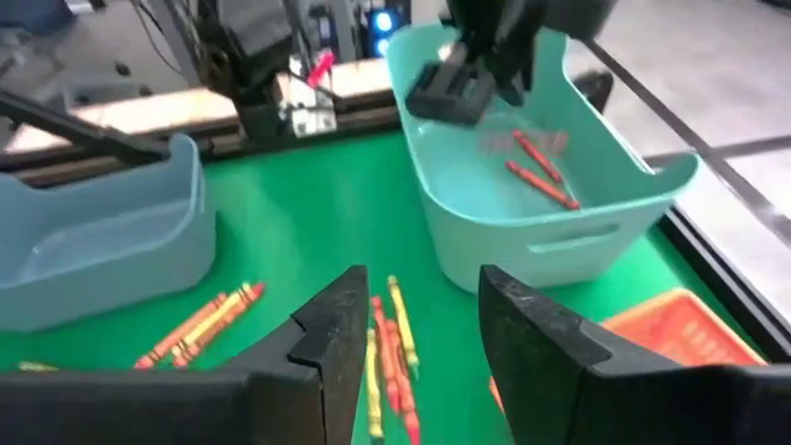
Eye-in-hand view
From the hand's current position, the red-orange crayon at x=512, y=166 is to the right.
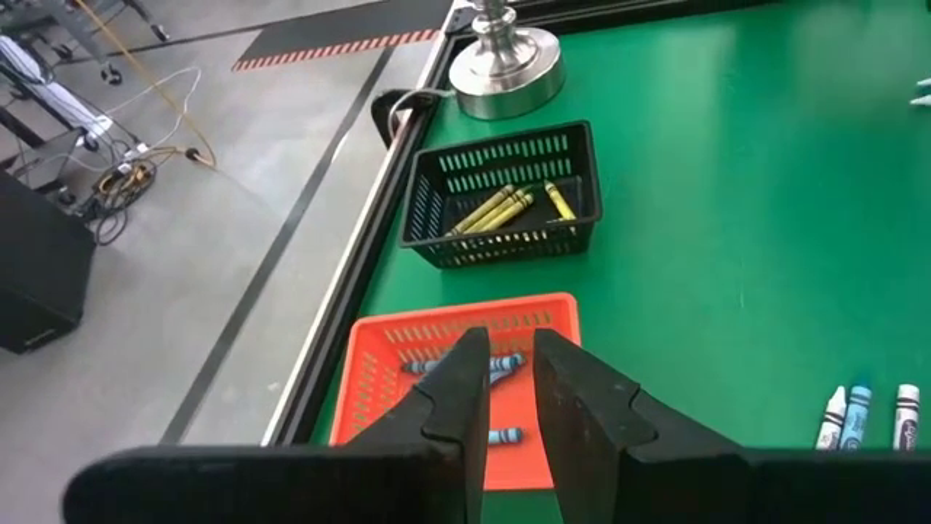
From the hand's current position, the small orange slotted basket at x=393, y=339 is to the left.
